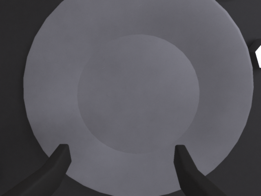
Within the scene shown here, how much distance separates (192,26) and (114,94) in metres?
0.12

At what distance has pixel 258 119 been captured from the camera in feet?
0.76

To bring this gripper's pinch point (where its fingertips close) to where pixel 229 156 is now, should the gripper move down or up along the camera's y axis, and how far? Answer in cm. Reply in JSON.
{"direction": "down", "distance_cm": 4.5}

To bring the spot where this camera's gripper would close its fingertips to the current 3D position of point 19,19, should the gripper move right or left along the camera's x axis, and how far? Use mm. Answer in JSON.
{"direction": "left", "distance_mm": 118}

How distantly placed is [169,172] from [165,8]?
197 millimetres

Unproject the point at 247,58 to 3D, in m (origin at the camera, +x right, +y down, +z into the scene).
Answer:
(0.127, -0.043, 0.192)

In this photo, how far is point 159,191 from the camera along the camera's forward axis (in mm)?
230

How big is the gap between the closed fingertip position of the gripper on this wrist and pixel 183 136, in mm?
139

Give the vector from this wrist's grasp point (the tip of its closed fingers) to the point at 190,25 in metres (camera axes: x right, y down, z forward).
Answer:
(0.071, -0.114, 0.078)

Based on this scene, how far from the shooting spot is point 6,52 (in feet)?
0.67

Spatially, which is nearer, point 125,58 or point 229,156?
point 125,58

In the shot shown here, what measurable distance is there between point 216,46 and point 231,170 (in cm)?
17.2

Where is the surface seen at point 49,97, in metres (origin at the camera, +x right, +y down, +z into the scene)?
(-0.094, 0.000, 0.205)

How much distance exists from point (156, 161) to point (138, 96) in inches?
3.55

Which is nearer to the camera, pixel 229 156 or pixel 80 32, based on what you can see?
pixel 80 32

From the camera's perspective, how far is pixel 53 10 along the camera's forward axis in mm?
195

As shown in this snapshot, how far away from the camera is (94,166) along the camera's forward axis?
0.745 ft

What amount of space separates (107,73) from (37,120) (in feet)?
0.32

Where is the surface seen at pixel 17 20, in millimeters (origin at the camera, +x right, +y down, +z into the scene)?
(-127, -86, 197)

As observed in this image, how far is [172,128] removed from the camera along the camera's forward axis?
227 mm

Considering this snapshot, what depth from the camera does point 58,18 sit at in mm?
180

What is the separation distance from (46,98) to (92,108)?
54 mm

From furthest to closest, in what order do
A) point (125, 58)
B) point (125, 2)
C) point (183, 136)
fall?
point (183, 136) > point (125, 58) > point (125, 2)

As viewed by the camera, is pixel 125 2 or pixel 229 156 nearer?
pixel 125 2

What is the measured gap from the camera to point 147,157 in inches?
9.19

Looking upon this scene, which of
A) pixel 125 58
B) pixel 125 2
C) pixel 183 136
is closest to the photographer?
pixel 125 2

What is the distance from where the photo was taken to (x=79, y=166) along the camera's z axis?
0.733 ft
